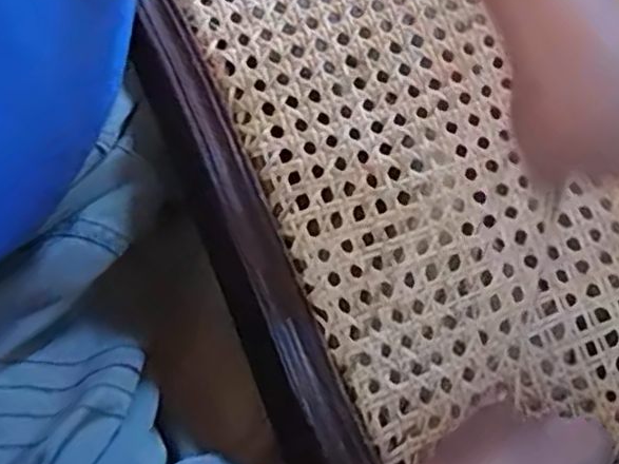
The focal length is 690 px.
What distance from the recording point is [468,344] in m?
0.39

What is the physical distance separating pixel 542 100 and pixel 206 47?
7.92 inches

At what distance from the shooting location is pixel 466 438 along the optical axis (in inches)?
11.27

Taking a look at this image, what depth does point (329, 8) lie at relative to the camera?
0.41m

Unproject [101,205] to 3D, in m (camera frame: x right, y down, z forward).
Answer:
(-0.104, -0.017, 0.382)

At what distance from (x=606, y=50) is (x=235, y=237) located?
20.9cm

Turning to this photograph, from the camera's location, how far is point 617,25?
0.28 m

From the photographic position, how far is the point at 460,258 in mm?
395

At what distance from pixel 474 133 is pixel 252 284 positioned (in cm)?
15.4

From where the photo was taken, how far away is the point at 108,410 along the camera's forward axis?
34.6 cm

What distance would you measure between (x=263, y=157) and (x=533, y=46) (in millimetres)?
172

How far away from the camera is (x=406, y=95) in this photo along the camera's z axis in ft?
1.33

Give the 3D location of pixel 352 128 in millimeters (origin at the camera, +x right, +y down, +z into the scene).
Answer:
(26, -62, 401)

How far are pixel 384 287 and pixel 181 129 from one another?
0.14m

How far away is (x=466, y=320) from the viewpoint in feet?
1.28

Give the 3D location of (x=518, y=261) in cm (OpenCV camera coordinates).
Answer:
(12.3, 1.6, 39.6)

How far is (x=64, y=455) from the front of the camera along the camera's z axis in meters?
0.33

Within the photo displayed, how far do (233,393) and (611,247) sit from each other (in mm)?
233
